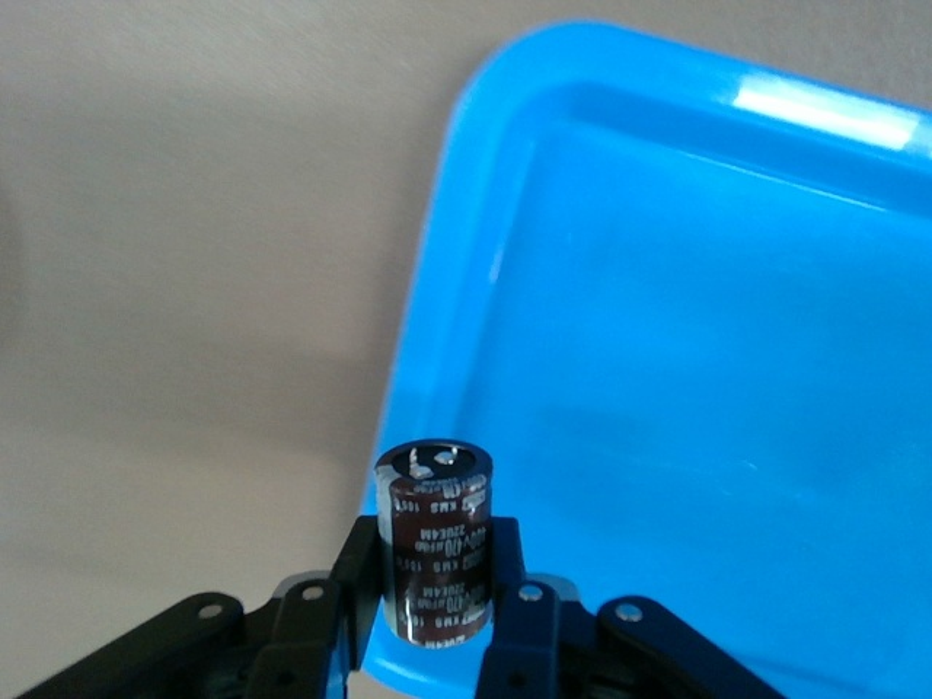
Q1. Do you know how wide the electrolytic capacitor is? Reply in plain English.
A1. In reality, the electrolytic capacitor is 2.7 centimeters wide.

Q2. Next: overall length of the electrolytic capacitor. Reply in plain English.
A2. In the real world, the longest dimension of the electrolytic capacitor is about 5.2 centimeters.

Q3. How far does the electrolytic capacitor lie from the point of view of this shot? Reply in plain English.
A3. From the look of it, the electrolytic capacitor is 13.4 centimeters from the camera.

